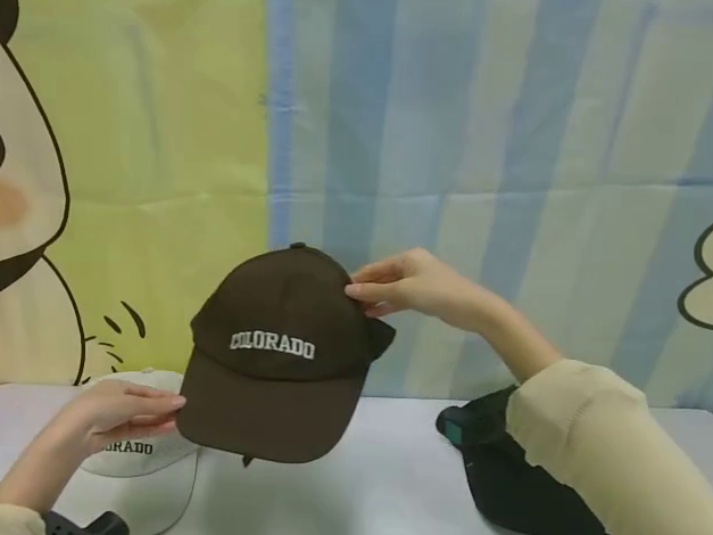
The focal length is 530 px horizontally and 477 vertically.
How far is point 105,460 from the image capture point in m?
0.520

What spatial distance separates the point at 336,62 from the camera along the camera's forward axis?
530 millimetres

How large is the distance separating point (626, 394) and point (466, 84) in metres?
0.355

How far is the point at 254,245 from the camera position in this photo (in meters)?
0.616

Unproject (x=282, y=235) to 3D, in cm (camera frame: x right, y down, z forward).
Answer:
(-8.6, -4.1, 61.6)

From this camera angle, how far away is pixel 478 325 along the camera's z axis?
0.425 metres

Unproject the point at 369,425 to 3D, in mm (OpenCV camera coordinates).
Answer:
(16, 221, 675)

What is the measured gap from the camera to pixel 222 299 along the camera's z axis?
0.506m

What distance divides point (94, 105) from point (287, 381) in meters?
0.369

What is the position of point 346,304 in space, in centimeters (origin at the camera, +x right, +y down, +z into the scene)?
(-0.9, 3.5, 46.7)

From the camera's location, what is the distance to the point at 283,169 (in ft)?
1.906

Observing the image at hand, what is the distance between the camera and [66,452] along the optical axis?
343mm

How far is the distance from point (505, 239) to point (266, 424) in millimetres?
378

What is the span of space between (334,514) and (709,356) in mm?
518

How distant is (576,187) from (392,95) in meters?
0.242

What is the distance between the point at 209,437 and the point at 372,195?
1.084 ft

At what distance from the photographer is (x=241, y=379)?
0.434m

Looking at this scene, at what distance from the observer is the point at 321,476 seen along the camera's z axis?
59.7 cm
